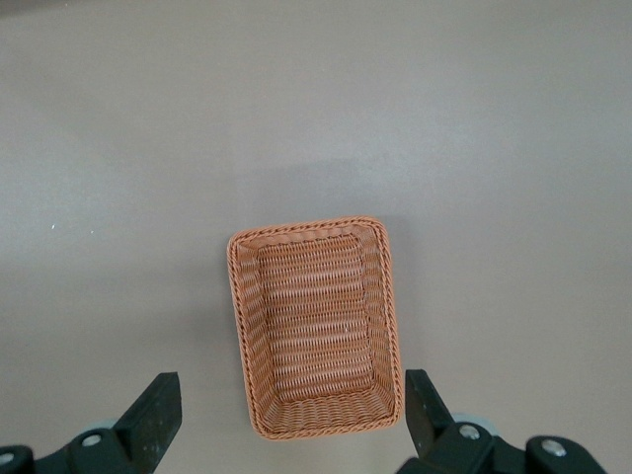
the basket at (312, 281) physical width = 24 centimetres
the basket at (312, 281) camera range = 64 centimetres
